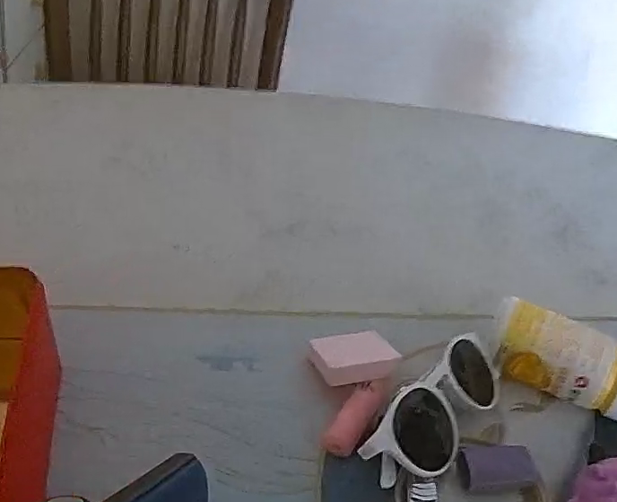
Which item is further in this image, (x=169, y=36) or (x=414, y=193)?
(x=169, y=36)

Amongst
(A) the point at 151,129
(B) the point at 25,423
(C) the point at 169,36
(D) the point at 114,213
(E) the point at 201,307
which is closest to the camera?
(B) the point at 25,423

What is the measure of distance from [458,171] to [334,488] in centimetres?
33.7

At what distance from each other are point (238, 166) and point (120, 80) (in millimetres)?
777

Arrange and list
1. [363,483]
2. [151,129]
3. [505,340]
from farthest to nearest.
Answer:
[151,129]
[505,340]
[363,483]

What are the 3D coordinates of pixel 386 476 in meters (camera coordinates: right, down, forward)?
(0.034, 0.102, 0.291)

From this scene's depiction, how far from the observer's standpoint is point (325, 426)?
0.350 metres

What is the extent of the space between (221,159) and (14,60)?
62.2 centimetres

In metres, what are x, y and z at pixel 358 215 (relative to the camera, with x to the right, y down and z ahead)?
(0.037, -0.026, 0.504)

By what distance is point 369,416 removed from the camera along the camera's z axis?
0.344 m

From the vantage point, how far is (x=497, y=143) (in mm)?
627

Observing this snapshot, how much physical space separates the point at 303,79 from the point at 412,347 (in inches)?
39.52

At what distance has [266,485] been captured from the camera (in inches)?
12.51

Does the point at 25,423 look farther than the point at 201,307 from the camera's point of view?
No

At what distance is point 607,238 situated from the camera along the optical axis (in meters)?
0.522

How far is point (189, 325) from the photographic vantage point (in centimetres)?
40.1

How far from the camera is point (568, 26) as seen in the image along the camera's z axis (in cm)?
126.1

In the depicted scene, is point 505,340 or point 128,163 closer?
point 505,340

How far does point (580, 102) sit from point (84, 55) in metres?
1.038

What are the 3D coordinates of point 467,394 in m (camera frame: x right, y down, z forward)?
(0.084, 0.076, 0.343)

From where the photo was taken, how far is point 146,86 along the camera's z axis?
63.9cm

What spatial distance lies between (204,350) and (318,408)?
7.6 centimetres

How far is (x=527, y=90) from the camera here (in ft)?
4.434
